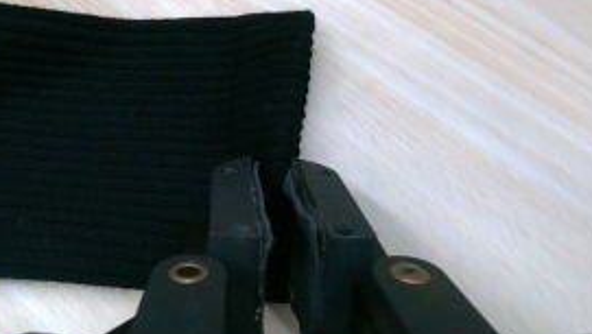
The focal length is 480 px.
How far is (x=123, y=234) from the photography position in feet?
0.31

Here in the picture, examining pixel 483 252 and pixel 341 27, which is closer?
pixel 483 252

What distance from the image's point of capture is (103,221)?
0.10m

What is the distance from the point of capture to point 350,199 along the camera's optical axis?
3.34 inches

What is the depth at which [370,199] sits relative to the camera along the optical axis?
0.393ft

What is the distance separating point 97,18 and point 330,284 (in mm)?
99

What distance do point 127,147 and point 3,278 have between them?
4.0 cm

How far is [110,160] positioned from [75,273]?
0.03m

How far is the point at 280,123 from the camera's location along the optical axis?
105 millimetres

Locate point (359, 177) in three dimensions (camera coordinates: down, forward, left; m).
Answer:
(0.003, 0.122, -0.015)

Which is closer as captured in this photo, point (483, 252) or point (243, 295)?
point (243, 295)

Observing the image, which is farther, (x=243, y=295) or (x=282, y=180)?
(x=282, y=180)

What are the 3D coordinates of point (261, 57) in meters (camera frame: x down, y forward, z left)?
(-0.026, 0.115, 0.009)

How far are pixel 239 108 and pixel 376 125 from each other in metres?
0.04

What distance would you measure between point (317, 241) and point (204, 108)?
0.166ft

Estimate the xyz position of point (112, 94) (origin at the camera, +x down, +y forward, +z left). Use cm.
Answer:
(-1.8, 11.3, 4.6)

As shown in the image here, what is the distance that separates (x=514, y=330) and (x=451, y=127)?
0.162 feet

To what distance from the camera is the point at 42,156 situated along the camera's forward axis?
4.10 inches

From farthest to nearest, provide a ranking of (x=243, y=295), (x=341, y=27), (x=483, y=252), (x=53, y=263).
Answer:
(x=341, y=27), (x=483, y=252), (x=53, y=263), (x=243, y=295)

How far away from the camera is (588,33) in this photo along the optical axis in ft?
0.45

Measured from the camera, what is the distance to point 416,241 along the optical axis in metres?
0.12

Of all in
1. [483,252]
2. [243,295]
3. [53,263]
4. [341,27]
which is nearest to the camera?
[243,295]

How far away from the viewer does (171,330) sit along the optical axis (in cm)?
5.6
